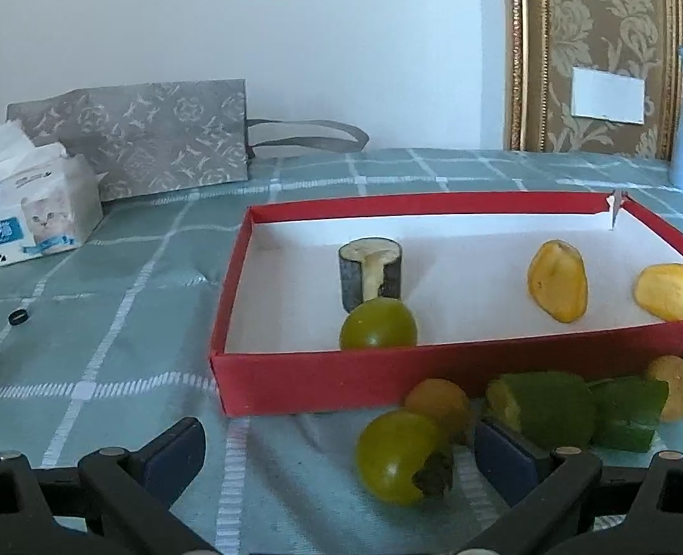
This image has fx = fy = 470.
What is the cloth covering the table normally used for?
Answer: It is normally used to protect and decorate a table.
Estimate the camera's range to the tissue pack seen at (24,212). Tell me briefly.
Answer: About 35.1 cm.
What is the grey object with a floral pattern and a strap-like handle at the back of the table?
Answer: It is a bag.
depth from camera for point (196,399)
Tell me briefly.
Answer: It's about 20.7 cm away.
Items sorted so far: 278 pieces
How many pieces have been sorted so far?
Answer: 278 pieces
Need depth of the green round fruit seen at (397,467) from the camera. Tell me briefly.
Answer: I'd estimate 13.7 cm.
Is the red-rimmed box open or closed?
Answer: The box is open at the top.
